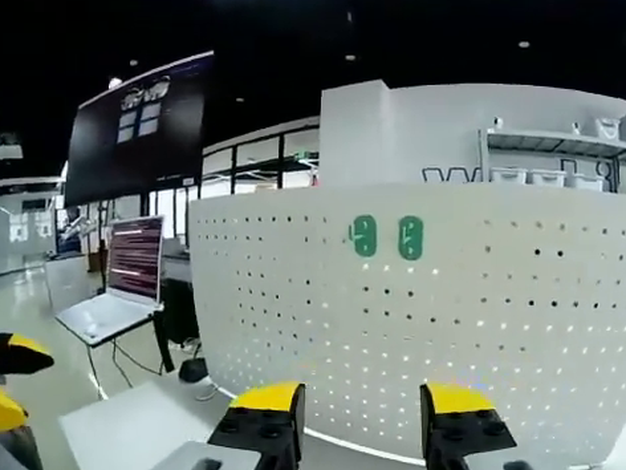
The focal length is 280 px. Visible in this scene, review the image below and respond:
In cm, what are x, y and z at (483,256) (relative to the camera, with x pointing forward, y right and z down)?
(23.0, 16.0, 1.9)

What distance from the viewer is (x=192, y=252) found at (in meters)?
0.479

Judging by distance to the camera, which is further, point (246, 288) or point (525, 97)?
point (525, 97)

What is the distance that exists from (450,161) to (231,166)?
145.06 inches

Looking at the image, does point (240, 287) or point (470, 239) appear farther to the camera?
point (240, 287)

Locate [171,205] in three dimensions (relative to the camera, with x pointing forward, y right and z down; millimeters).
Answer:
(5229, -2915, -638)

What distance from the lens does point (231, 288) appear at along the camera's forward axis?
423mm

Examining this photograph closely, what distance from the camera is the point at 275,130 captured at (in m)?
4.258

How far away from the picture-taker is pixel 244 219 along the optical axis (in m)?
0.396

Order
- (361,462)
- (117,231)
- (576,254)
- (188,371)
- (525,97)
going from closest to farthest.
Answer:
(576,254) → (361,462) → (188,371) → (117,231) → (525,97)

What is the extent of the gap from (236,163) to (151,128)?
4.371 m

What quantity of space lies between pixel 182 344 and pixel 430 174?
9.377 feet

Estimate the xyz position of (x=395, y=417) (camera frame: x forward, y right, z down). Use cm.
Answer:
(28.8, 9.7, 23.0)

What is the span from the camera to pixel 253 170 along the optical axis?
453.3 cm

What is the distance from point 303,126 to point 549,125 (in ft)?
10.661

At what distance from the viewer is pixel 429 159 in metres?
2.572

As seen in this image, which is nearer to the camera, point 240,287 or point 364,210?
point 364,210

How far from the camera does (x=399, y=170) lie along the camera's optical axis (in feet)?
8.969

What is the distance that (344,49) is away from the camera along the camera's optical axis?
225.7cm

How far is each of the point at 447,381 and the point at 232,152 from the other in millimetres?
5085

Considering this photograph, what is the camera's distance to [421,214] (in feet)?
0.862

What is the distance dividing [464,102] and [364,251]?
2.835m

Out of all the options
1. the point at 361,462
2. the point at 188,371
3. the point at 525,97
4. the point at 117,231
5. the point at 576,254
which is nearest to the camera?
the point at 576,254
